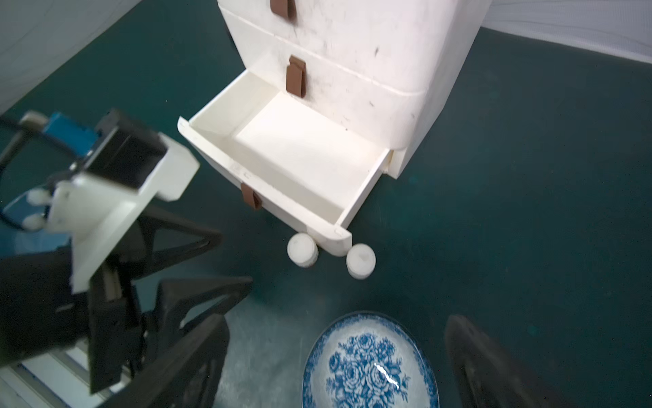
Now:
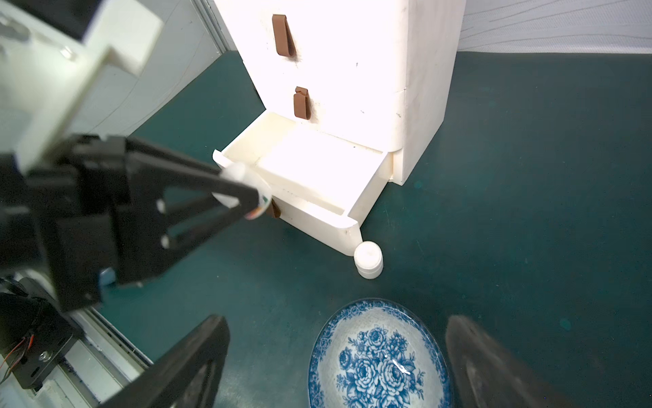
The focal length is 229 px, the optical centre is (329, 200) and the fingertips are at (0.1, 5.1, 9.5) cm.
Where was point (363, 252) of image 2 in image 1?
[356, 257]
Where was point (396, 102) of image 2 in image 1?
[414, 102]
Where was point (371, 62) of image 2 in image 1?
[394, 52]
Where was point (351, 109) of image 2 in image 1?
[358, 98]
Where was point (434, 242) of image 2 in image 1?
[424, 244]
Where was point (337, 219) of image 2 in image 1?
[330, 230]
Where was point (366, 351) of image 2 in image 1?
[354, 353]
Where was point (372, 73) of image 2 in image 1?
[391, 66]
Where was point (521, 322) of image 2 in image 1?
[495, 327]
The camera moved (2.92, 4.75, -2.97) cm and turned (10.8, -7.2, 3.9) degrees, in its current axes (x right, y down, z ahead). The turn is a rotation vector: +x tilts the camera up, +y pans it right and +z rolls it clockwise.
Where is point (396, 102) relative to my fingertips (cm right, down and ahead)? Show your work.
In image 1: (414, 102)
Lens distortion: small
With the camera's turn undone = (414, 102) rotated by (-10.8, 7.2, -3.9) degrees = (436, 140)
Disparity in x = 436 − 396 = 40 px
Pixels from centre = 436 − 329 = 107 px
Depth = (focal length × move right − pixels from centre × move ahead) ÷ disparity = (229 × 2.92 − 107 × (-2.97)) ÷ 40 = (668.68 − (-317.79)) ÷ 40 = 986.47 ÷ 40 = 24.7 cm
Right of the camera ≈ 7.3 cm
Down from the camera ≈ -9.9 cm
Offset = (right, down, depth) − fingertips = (7.3, -9.9, 24.7) − (0.1, 5.1, 9.5) = (7.2, -15.0, 15.2) cm
Is that point where the fingertips would close? no
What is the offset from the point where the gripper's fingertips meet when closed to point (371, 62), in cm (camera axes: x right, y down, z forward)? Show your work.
In image 1: (394, 52)
Lens distortion: small
With the camera's turn undone = (394, 52) rotated by (-10.8, 7.2, -3.9) degrees = (410, 98)
Disparity in x = 410 − 371 = 39 px
Pixels from centre = 410 − 329 = 81 px
Depth = (focal length × move right − pixels from centre × move ahead) ÷ disparity = (229 × 2.92 − 81 × (-2.97)) ÷ 39 = (668.68 − (-240.57)) ÷ 39 = 909.25 ÷ 39 = 23.3 cm
Right of the camera ≈ 4.3 cm
Down from the camera ≈ -13.1 cm
Offset = (right, down, depth) − fingertips = (4.3, -13.1, 23.3) − (0.1, 5.1, 9.5) = (4.2, -18.2, 13.8) cm
Is that point where the fingertips would close? no
